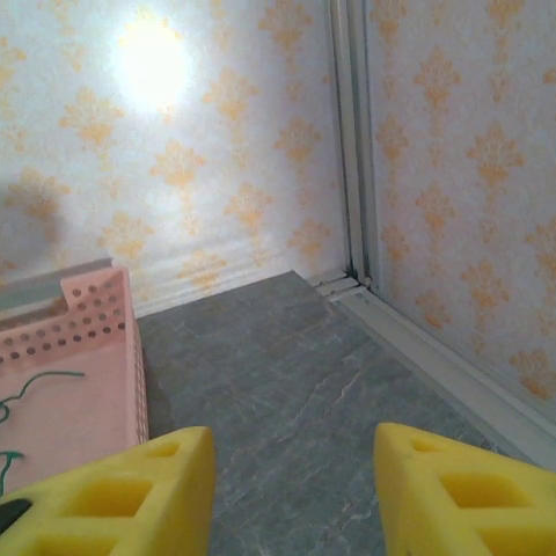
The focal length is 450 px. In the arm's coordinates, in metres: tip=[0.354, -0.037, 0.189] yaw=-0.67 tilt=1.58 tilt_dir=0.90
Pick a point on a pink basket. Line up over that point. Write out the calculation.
Pink basket: pixel (71, 422)
Going straight down, the gripper lands: below the image
Error right in the image: about -0.204 m
Error up in the image: about 0.214 m
Image right, in the arm's axes = (cos(yaw), sin(yaw)) = (cos(-0.67), sin(-0.67)) = (0.784, -0.621)
Image up, in the arm's axes = (-sin(yaw), cos(yaw)) = (0.621, 0.784)
Move = error right * image right + error up * image up = -0.204 * (0.784, -0.621) + 0.214 * (0.621, 0.784) = (-0.027, 0.294) m
New position = tip + move = (0.354, -0.037) + (-0.027, 0.294) = (0.327, 0.257) m
Length of the move = sqrt((-0.027)^2 + 0.294^2) = 0.295 m
Already lined up (within 0.02 m)? 0.295 >= 0.02, so no
